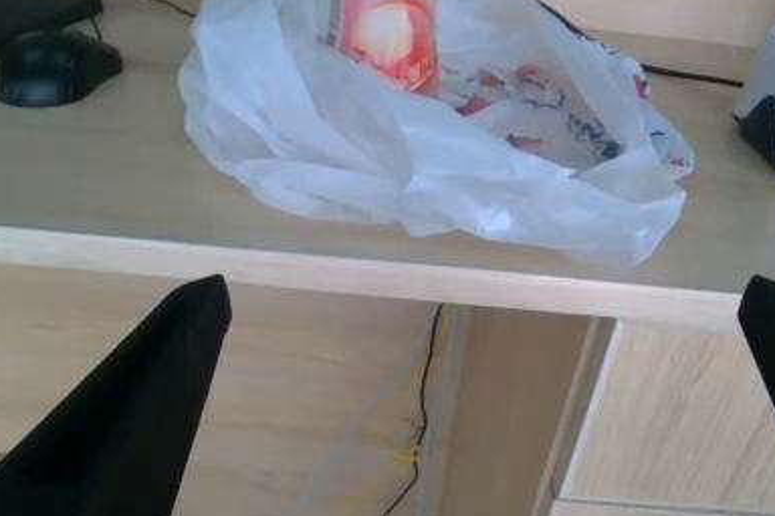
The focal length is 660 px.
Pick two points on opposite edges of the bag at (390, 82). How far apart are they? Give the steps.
True size ≈ 27.0 cm
Edge pixels: (192, 52), (672, 126)
Apparent size = √((672 − 192)² + (126 − 52)²) = 486 px
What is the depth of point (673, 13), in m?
0.703
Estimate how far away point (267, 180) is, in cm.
32.6
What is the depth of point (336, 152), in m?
0.315
